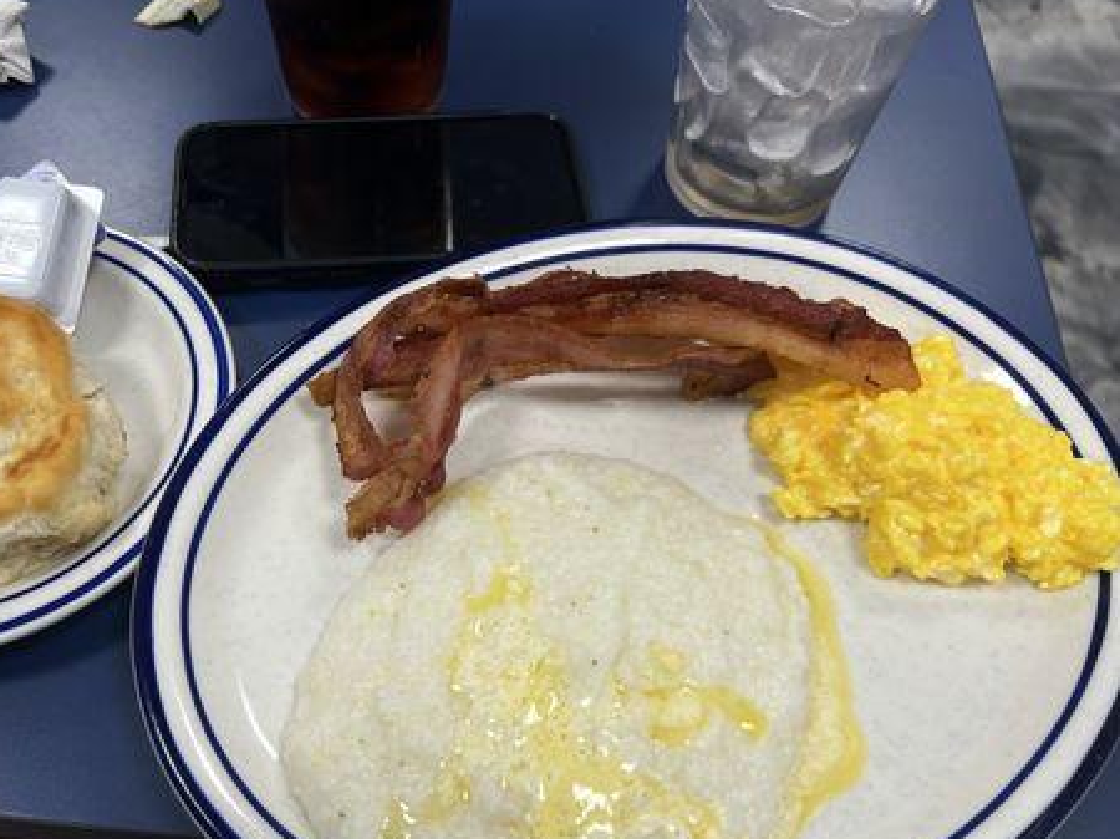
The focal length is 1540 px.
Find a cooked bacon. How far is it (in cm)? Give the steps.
Location: (573, 339)
Opposite edges: (314, 399), (892, 329)
Span in the image = sqrt((892 - 314)^2 + (399 - 329)^2) = 582 px
Real span ≈ 17.7 cm
Depth = focal length * real span / span in the image = 1540 * 17.7 / 582 = 46.8 cm
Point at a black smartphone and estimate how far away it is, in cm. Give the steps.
Location: (367, 195)
Opposite edges: (172, 210), (576, 175)
Span in the image = sqrt((576 - 172)^2 + (210 - 175)^2) = 406 px
Real span ≈ 14.5 cm
Depth = focal length * real span / span in the image = 1540 * 14.5 / 406 = 55.0 cm
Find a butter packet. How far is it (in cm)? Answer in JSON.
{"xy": [26, 242], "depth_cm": 50.6}
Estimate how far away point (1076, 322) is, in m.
0.758
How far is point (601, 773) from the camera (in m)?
0.405
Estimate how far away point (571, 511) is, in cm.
44.8
